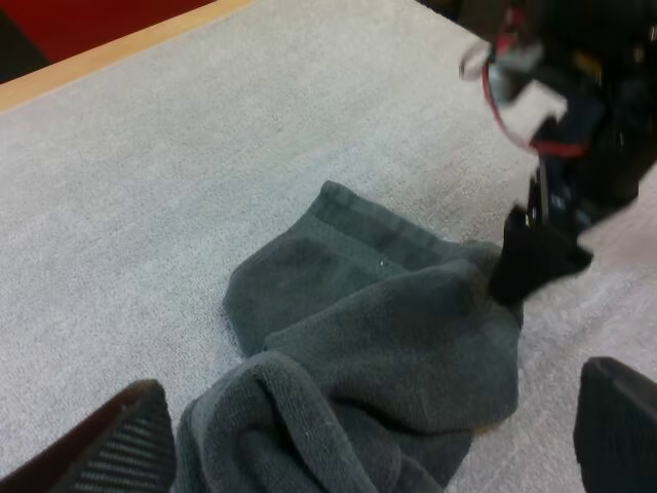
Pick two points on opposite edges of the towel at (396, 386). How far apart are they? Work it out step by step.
Actual span ≈ 18.8 cm
Endpoints: (235, 329), (498, 422)
Apparent span = √((498 - 235)² + (422 - 329)²) = 279 px
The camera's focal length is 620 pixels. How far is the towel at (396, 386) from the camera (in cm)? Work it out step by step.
Distance from the camera = focal length · actual span / apparent span = 620 · 18.8 / 279 = 41.8 cm
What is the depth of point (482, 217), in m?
0.533
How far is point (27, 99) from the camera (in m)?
0.573
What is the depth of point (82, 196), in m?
0.510
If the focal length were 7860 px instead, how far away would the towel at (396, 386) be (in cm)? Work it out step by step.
Distance from the camera = focal length · actual span / apparent span = 7860 · 18.8 / 279 = 529.6 cm
